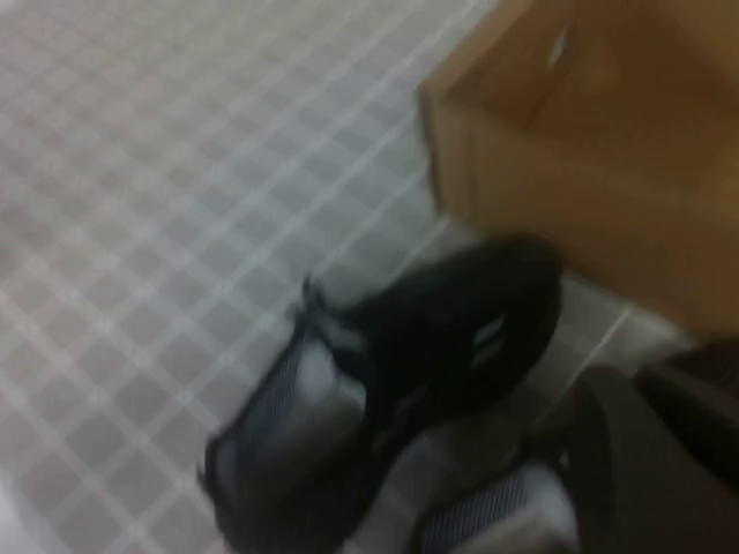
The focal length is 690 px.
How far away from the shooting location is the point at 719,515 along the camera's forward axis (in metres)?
0.074

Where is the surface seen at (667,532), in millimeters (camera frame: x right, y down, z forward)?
(31, 25, 71)

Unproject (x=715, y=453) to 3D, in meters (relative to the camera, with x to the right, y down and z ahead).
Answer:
(0.045, 0.021, 0.089)

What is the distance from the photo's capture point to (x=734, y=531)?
71mm

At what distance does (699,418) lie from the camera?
0.318 feet

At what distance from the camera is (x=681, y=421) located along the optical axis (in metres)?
0.098

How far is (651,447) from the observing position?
89 millimetres

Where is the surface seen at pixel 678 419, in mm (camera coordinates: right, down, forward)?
(45, 19, 99)

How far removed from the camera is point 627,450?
0.290ft

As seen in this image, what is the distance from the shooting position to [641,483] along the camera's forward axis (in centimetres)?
8.1

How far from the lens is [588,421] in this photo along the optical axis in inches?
4.18

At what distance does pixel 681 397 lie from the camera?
10.1 cm
